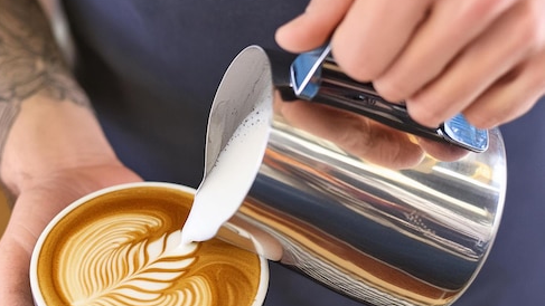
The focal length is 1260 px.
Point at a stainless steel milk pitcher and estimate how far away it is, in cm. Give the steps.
Location: (355, 182)
Edge pixels: (216, 95), (482, 263)
Size in the image = sqrt((482 - 216)**2 + (263 - 95)**2) = 315 px
True size ~ 12.6 cm
Distance = focal length * true size / size in the image = 1260 * 12.6 / 315 = 50.4 cm
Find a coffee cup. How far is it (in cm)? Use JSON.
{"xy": [144, 294], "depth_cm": 53.6}
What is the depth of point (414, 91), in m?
0.457
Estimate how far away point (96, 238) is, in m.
0.558
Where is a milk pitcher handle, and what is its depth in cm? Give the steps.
Location: (367, 101)
Edge pixels: (271, 60), (486, 147)
Size in the image = sqrt((486 - 271)**2 + (147 - 60)**2) = 232 px
True size ~ 8.9 cm
Distance = focal length * true size / size in the image = 1260 * 8.9 / 232 = 48.3 cm
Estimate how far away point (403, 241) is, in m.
0.507
